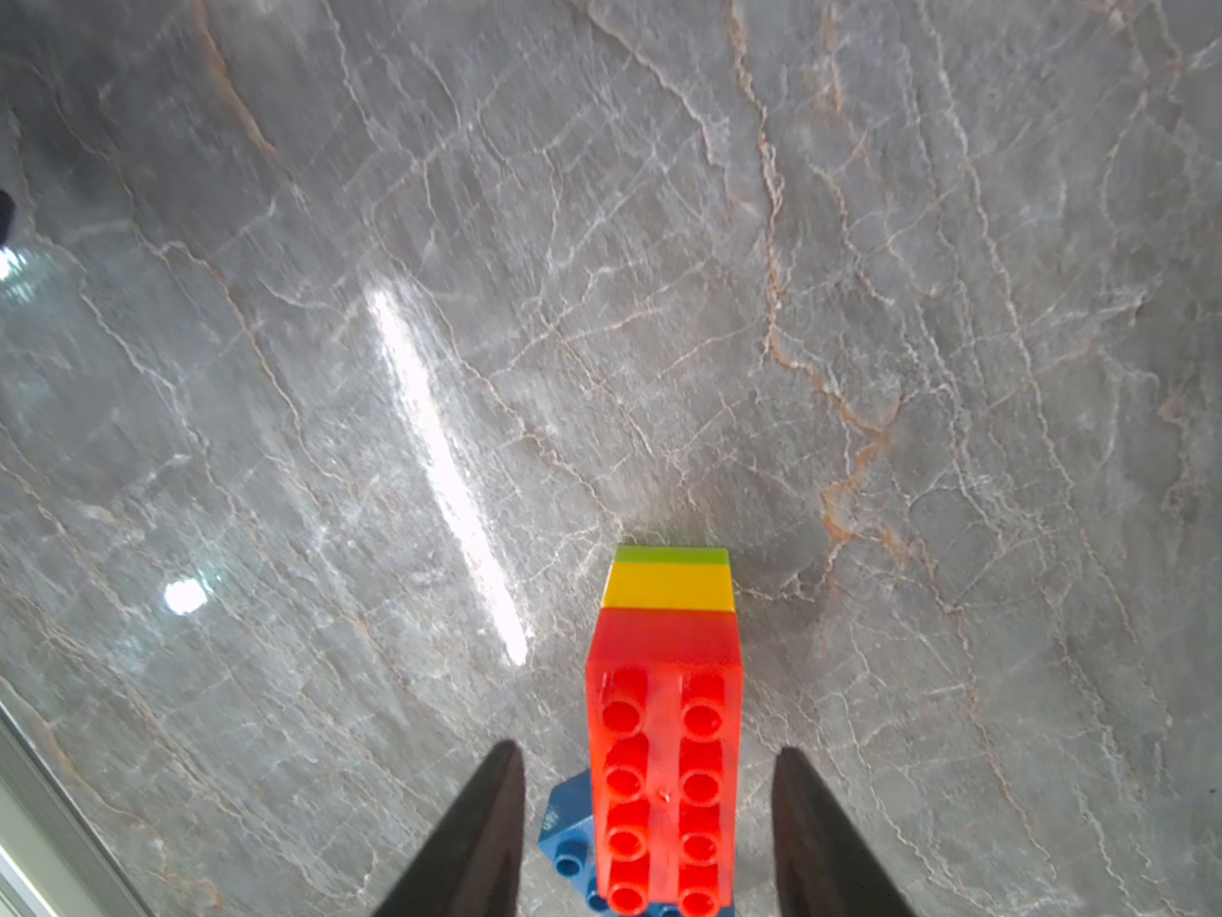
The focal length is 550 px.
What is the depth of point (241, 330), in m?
0.14
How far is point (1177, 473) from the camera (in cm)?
13.8
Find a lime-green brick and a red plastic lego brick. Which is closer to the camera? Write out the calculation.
Lime-green brick: at (646, 555), depth ≈ 14.8 cm
Red plastic lego brick: at (662, 670), depth ≈ 10.9 cm
Comparison: 10.9 < 14.8
Closer: red plastic lego brick
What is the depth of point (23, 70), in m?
0.13
